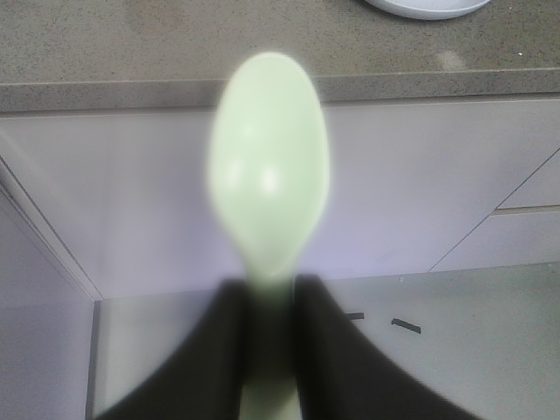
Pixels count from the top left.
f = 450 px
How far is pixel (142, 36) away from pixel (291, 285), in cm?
45.6 cm
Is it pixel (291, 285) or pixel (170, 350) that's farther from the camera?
pixel (170, 350)
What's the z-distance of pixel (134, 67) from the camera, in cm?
46.8 cm
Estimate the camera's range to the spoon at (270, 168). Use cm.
12.3 cm
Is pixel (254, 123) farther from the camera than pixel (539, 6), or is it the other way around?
pixel (539, 6)
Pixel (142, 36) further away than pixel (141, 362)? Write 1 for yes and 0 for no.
0
